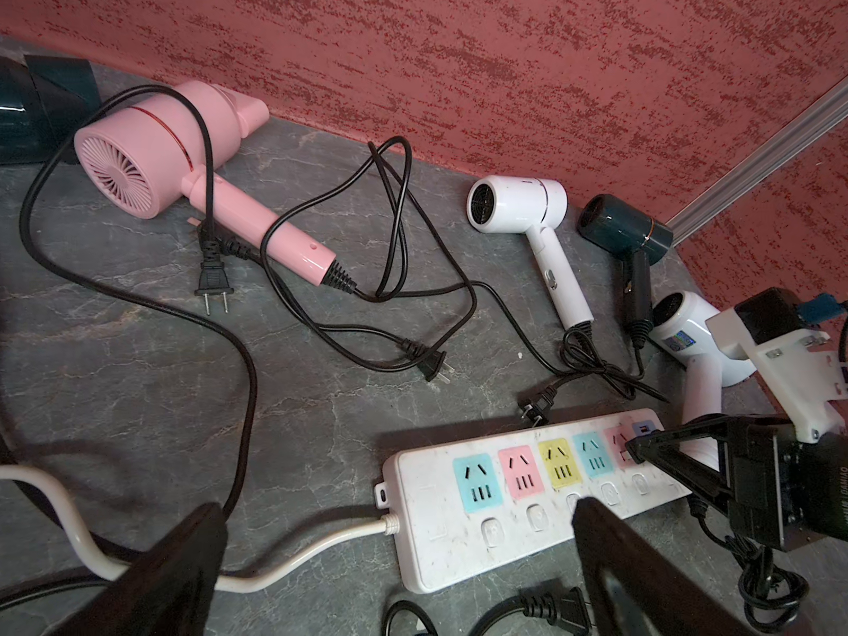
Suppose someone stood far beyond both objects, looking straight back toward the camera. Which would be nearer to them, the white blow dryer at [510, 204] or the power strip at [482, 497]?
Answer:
the white blow dryer
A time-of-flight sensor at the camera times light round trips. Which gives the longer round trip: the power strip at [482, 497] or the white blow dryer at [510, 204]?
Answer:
the white blow dryer
